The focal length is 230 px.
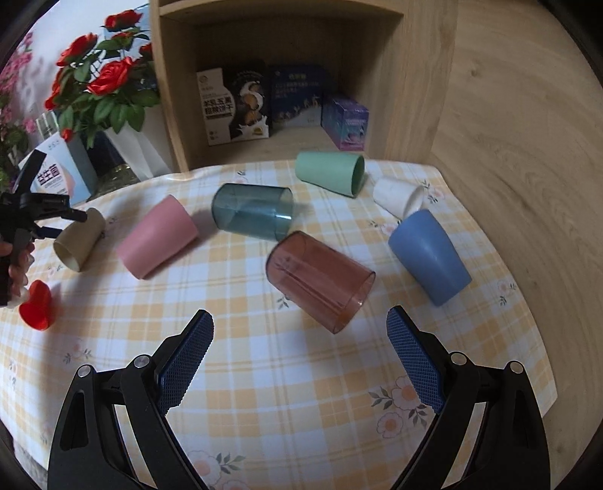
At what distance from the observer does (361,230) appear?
329 mm

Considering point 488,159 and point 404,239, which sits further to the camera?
point 488,159

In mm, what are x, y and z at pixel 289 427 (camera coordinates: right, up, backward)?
(-8, -160, -166)

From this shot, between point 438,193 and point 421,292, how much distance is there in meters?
0.260

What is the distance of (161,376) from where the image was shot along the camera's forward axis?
6.2 centimetres

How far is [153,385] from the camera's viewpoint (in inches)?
2.37

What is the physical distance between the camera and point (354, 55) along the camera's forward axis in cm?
44.5

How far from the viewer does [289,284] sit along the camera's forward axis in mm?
221

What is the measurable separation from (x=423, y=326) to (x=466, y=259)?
154mm

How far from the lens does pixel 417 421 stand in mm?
160

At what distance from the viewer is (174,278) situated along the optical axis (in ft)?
0.886

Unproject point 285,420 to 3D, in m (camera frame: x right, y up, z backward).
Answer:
(-0.011, -0.155, -0.171)

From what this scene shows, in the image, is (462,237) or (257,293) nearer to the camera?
(257,293)

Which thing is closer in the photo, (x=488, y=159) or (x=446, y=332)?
(x=446, y=332)

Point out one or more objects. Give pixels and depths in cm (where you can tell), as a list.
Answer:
- pink matte cup [156, 241]: 25.0 cm
- blue matte cup [430, 256]: 23.5 cm
- smoky teal see-through cup [253, 215]
- reddish transparent cup [320, 279]
- yellow-checked floral tablecloth [264, 377]: 19.9 cm
- small red plastic cup [36, 304]

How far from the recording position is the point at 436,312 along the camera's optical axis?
240 millimetres

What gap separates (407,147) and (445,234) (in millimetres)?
305

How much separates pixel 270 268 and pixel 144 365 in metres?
0.168
